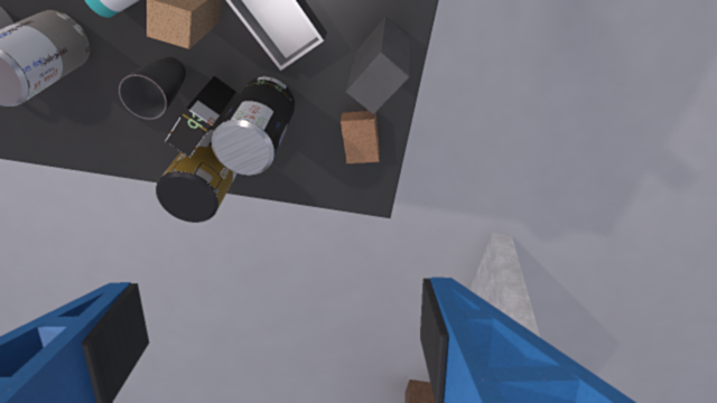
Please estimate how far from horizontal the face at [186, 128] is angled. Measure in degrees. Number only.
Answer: 0
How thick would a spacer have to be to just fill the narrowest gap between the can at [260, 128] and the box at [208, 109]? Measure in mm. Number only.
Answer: 8
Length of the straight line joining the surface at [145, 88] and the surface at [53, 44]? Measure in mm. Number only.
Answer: 97
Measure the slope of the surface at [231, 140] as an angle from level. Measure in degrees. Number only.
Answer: 0
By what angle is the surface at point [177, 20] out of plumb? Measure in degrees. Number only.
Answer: 90
